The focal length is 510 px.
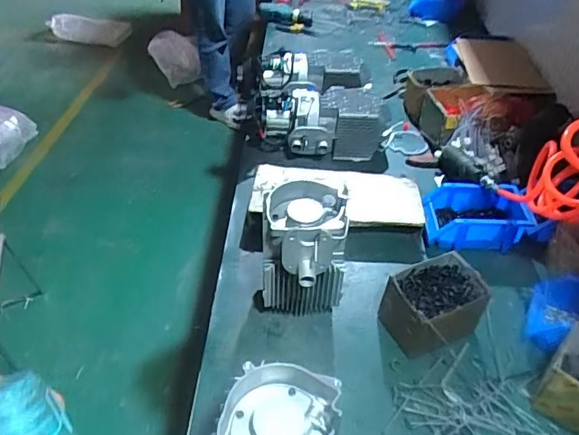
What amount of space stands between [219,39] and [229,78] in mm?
196

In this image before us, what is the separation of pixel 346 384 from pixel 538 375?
0.957 ft

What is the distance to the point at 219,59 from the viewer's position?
2384 mm

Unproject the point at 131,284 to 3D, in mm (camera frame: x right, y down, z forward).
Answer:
(-580, 248, 1881)

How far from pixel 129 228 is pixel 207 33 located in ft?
3.28

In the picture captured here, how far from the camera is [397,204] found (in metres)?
1.00

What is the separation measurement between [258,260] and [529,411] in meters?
0.50

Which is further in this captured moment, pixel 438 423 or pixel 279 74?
pixel 279 74

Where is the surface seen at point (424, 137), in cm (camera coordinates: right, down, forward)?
(32.7, -19.4, 123.9)

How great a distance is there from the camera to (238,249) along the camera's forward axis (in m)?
0.98

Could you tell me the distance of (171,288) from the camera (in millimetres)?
1877

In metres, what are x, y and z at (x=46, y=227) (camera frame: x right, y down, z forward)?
(-0.924, 0.039, 1.944)

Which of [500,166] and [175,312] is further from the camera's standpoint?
[175,312]

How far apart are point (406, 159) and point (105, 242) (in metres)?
1.25

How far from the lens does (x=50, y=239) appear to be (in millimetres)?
1918

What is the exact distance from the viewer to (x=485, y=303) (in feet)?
2.80

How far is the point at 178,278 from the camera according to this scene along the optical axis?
190.5cm

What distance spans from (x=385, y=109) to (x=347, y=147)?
121 millimetres

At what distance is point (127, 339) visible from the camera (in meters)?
1.75

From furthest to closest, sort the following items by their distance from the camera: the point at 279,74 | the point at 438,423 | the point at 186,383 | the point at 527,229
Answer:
the point at 186,383
the point at 279,74
the point at 527,229
the point at 438,423

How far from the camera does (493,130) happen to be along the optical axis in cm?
113.8

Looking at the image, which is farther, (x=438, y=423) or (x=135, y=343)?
(x=135, y=343)

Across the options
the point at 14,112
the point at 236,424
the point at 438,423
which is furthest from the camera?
the point at 14,112
